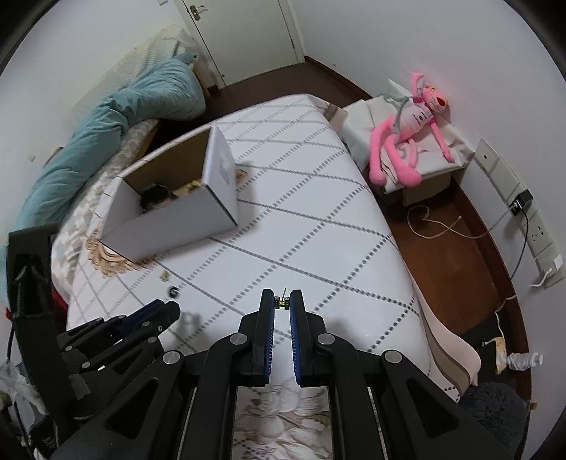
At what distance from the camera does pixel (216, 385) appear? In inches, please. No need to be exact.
~2in

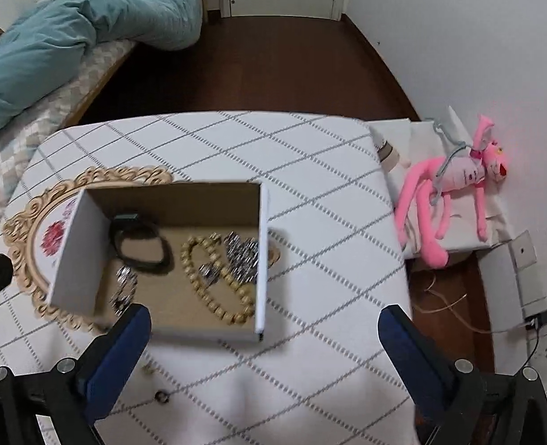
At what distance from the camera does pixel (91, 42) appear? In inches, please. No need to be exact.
~19in

